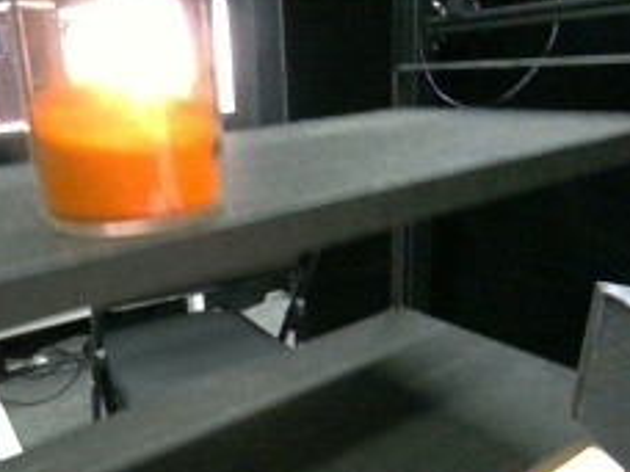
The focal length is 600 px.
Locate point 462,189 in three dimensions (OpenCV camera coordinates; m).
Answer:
(0.050, -0.016, 0.219)

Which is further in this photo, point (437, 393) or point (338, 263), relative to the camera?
point (338, 263)

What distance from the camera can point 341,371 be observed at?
40.9 centimetres

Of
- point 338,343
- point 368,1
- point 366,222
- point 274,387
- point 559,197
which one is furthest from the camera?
point 368,1

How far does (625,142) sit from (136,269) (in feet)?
0.672

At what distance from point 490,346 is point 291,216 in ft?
1.000

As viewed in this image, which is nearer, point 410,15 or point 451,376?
point 451,376

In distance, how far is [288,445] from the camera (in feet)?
1.080

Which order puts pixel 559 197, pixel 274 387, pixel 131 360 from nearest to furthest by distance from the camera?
pixel 274 387 < pixel 131 360 < pixel 559 197

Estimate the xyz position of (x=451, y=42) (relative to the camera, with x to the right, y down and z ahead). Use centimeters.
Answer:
(29.8, -43.2, 143.6)

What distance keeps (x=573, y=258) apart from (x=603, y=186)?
0.144m

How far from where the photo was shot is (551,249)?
4.173 feet

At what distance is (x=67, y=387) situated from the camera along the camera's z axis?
1793mm

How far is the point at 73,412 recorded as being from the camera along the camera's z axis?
165.6 centimetres

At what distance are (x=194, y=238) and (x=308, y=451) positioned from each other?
0.658 feet

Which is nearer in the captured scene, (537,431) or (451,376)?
(537,431)

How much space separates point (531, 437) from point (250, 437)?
152 millimetres

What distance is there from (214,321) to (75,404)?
812mm

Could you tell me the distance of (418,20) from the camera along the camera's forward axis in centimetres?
141.1

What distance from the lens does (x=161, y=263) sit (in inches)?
6.40

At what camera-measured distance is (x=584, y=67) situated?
1.219m

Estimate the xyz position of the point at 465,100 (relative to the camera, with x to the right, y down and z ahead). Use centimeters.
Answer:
(32.5, -29.7, 141.6)

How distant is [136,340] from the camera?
1090 mm
